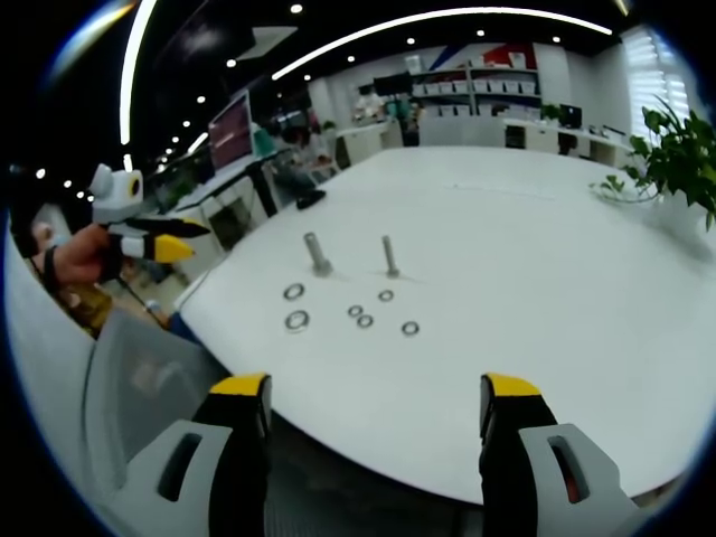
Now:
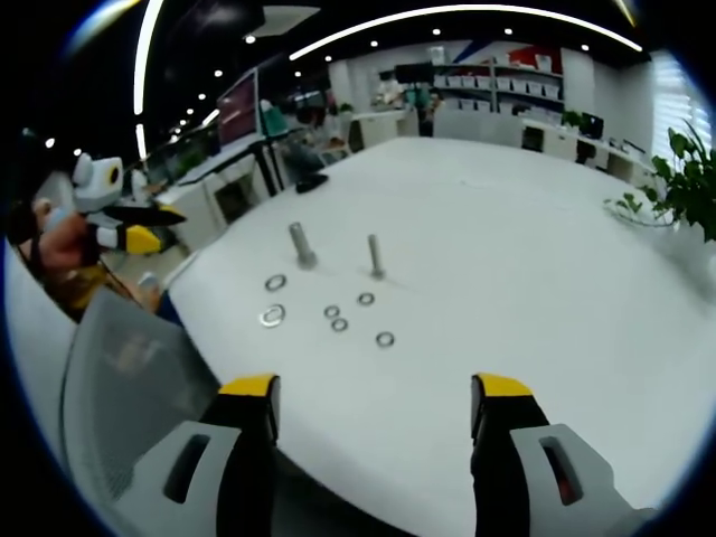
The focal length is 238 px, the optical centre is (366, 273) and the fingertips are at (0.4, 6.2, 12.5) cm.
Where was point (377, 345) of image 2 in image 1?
[404, 335]
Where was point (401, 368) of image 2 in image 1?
[428, 357]
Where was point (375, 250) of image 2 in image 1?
[389, 250]
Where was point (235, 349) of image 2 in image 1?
[262, 357]
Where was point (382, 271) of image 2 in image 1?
[396, 270]
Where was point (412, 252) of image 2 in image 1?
[421, 251]
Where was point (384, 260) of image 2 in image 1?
[396, 260]
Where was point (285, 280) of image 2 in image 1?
[303, 288]
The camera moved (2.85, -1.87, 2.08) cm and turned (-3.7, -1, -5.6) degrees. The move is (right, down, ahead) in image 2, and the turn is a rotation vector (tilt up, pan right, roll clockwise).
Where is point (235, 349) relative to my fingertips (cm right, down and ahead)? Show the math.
Match in image 1: (262, 357)
Lens distortion: too large to triangulate
Estimated depth ≈ 24.8 cm
Right of the camera ≈ -15.9 cm
Down from the camera ≈ 9.3 cm
From the fingertips = (right, down, depth) - fingertips = (-15.9, 9.3, 24.8) - (0.4, 6.2, 12.5) = (-16.3, 3.1, 12.3) cm
Is that point where the fingertips would close? no
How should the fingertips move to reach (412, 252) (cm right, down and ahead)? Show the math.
Match in image 1: (421, 251)
Lens distortion: too large to triangulate
Estimated depth ≈ 33.4 cm
Right of the camera ≈ 6.6 cm
Down from the camera ≈ -3.0 cm
From the fingertips = (right, down, depth) - fingertips = (6.6, -3.0, 33.4) - (0.4, 6.2, 12.5) = (6.2, -9.2, 20.9) cm
Is that point where the fingertips would close? no
